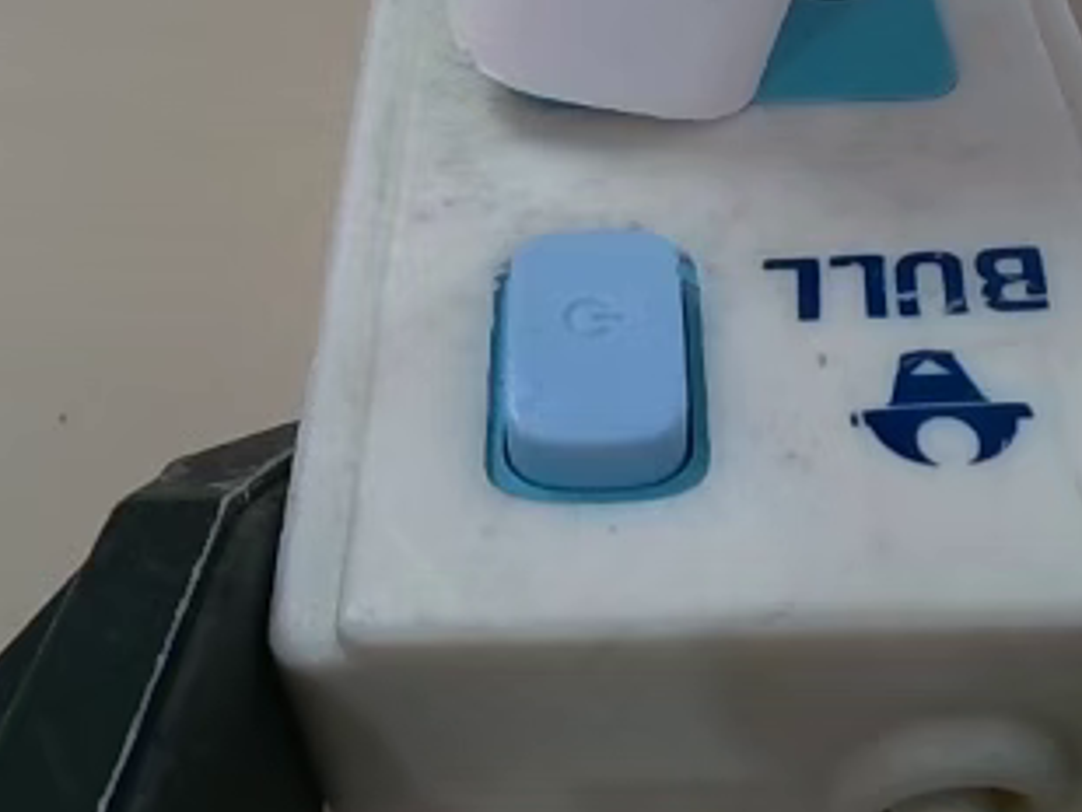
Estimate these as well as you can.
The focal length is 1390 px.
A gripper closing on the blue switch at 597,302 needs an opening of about 0.4 in.
